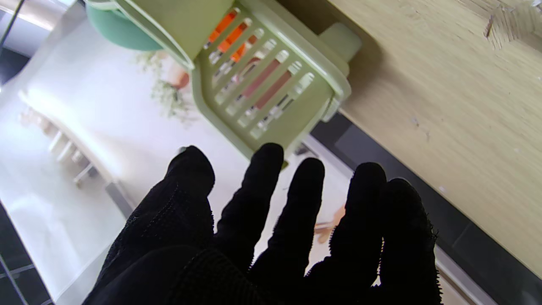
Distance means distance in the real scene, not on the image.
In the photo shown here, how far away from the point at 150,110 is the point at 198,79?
67.8cm

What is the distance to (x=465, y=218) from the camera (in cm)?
53.8

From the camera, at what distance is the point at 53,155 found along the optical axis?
0.913m

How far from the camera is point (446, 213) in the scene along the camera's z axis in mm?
552

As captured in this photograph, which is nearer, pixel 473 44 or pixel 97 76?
pixel 473 44

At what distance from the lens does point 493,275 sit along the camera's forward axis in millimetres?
530

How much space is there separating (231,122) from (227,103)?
0.023 meters

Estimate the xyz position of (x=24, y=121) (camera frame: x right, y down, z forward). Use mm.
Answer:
(-979, -145, 933)

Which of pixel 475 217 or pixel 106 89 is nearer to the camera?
pixel 475 217

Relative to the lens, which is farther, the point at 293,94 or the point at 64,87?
the point at 64,87

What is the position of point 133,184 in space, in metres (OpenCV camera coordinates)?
(-0.483, 0.103, 0.858)

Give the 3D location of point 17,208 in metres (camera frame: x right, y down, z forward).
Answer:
(-0.970, 0.205, 0.899)

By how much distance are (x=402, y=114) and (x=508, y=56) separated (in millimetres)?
194

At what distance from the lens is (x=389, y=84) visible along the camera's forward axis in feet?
1.001

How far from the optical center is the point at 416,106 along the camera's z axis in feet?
0.984

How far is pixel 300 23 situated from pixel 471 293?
2.365 feet

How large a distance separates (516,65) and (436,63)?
0.205 ft

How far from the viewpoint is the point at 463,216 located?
537mm

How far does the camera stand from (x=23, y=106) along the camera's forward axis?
931mm

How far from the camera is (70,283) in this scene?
816 millimetres

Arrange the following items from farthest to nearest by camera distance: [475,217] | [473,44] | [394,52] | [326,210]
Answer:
[326,210] > [475,217] > [394,52] > [473,44]

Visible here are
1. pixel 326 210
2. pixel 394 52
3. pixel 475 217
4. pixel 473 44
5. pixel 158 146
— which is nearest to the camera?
pixel 473 44

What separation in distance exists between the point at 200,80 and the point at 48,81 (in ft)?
3.318
